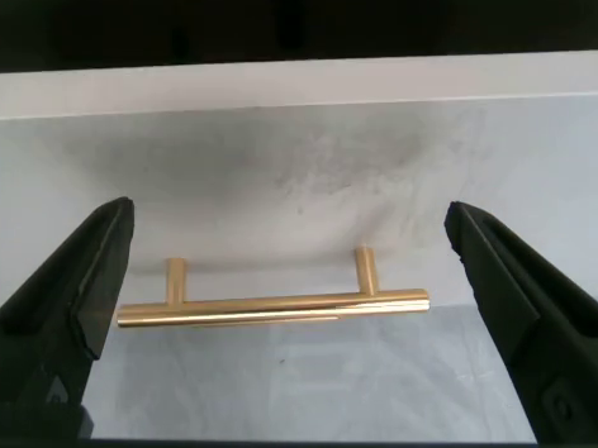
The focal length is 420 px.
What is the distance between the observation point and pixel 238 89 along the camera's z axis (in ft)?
0.49

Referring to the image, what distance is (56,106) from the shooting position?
0.14 meters

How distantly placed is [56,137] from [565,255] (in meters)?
0.29

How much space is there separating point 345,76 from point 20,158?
0.13m

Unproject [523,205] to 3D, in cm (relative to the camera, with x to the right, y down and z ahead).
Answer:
(11.5, -1.0, 22.1)

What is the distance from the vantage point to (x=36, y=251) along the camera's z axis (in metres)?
0.21

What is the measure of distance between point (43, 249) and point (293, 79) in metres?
0.16

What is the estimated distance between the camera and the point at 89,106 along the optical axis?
0.14m

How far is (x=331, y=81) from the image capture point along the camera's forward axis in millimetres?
155

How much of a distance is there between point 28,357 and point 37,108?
0.10m

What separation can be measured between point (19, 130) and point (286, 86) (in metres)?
0.10

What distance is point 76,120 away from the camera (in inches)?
5.50

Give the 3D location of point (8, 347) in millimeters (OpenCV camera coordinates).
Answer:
(-54, 23, 72)

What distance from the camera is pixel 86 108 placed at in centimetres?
14.0

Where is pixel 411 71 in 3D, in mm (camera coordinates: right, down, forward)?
(42, -58, 160)

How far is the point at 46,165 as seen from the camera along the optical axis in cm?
15.5

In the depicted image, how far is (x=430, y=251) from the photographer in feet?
0.83
